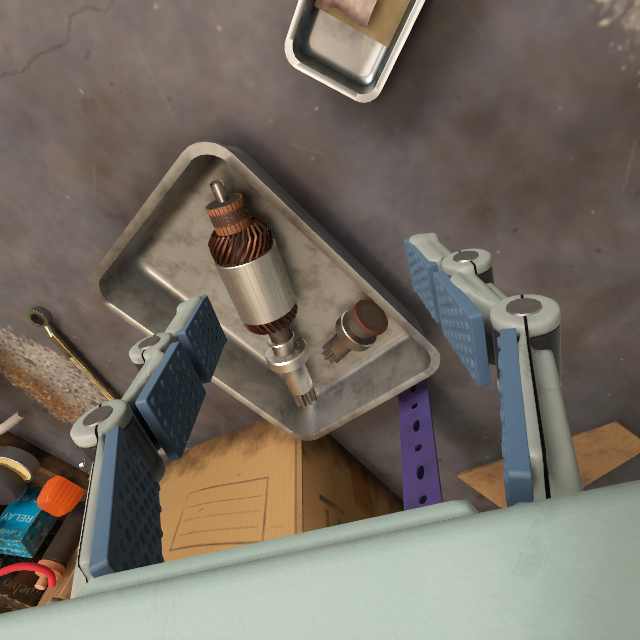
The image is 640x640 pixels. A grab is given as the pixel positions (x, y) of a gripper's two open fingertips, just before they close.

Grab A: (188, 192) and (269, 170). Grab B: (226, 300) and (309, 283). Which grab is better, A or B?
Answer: B

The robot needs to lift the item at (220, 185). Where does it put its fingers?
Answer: [[214, 263], [291, 246]]

